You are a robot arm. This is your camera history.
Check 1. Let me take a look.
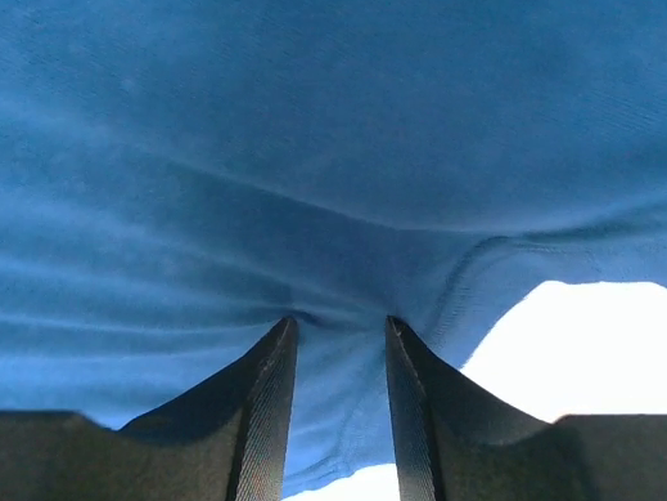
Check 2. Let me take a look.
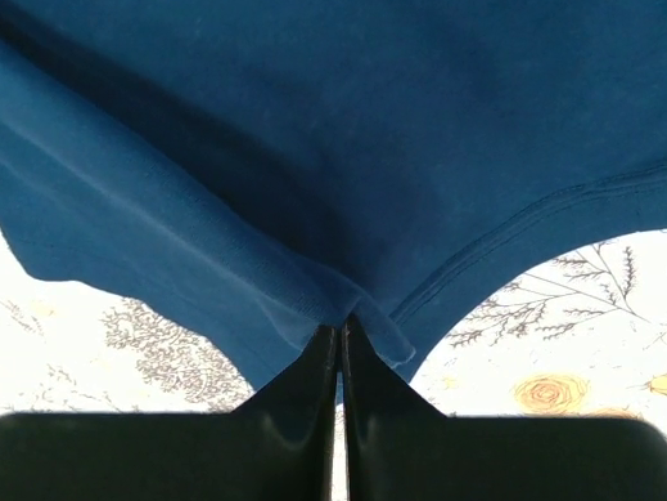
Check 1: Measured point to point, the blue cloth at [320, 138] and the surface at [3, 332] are 10.1 centimeters apart.
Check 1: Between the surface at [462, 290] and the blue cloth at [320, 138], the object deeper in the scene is the surface at [462, 290].
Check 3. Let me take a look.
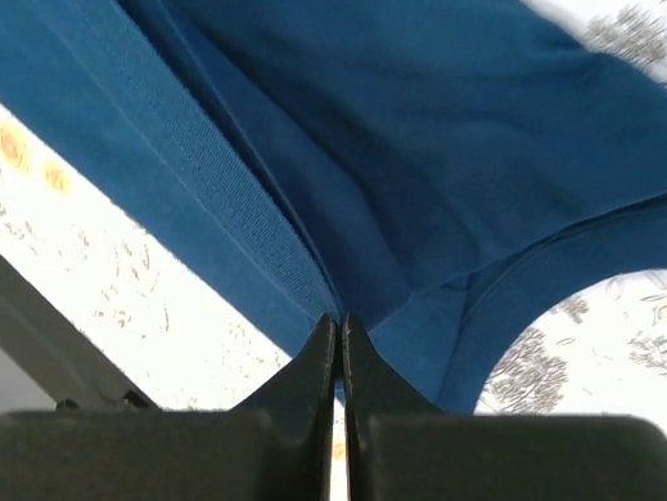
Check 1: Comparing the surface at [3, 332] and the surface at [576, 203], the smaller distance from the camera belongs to the surface at [576, 203].
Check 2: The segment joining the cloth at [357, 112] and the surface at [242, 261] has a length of 7.2 centimeters.
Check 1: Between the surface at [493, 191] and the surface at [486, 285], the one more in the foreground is the surface at [493, 191].
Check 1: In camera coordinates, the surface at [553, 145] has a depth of 10.4 centimeters.
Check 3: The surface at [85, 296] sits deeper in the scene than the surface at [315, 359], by 26.6 centimeters.
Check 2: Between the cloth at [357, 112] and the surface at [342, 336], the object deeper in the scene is the cloth at [357, 112].
